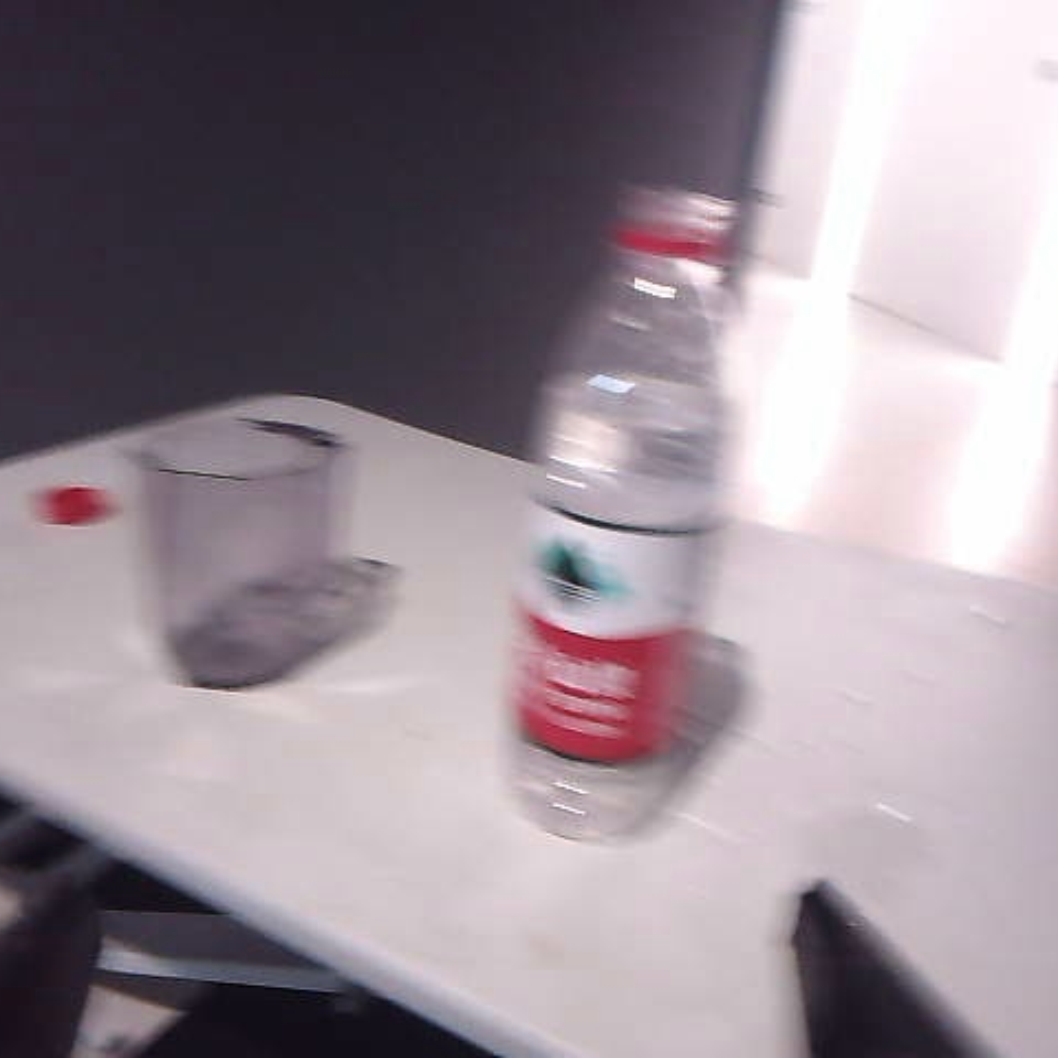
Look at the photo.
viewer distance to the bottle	0.325 meters
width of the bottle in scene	0.061 meters
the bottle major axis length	0.233 meters
